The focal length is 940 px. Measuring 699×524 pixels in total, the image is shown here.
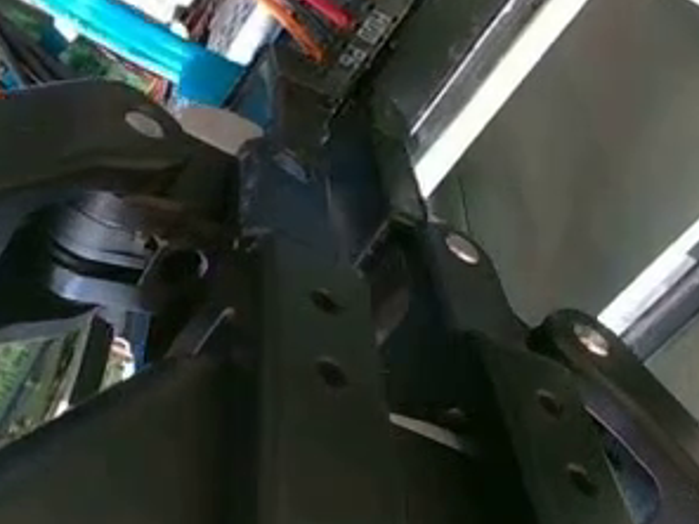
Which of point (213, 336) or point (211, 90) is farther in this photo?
point (211, 90)

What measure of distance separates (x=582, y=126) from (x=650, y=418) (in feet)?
0.480

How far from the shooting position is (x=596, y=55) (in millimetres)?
259

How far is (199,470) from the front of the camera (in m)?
0.078

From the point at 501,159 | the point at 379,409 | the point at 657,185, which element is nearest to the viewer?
the point at 379,409

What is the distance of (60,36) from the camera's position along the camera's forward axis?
10.00 inches

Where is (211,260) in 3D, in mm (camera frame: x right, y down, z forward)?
(-17, 0, 113)

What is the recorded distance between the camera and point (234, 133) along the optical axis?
12.8cm

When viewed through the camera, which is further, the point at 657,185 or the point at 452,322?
the point at 657,185

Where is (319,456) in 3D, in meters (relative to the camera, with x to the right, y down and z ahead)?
(-0.003, 0.015, 0.076)

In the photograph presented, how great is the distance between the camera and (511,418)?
96 millimetres

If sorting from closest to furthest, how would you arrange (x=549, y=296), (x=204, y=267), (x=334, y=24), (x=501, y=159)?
(x=204, y=267) → (x=334, y=24) → (x=549, y=296) → (x=501, y=159)

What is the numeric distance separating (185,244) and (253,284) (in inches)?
0.79

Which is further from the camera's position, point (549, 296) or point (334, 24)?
point (549, 296)

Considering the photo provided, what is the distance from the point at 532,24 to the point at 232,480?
10.0 centimetres

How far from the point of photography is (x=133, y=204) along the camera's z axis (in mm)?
107

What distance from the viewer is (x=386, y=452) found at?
8.1 cm

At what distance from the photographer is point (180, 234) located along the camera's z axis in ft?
0.371

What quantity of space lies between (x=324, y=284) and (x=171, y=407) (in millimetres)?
23

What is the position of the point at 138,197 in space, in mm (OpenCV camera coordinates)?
(-25, -8, 108)

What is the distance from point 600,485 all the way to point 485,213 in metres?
0.198

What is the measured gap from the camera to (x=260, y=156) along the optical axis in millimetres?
121

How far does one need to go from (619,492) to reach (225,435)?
3.8 centimetres
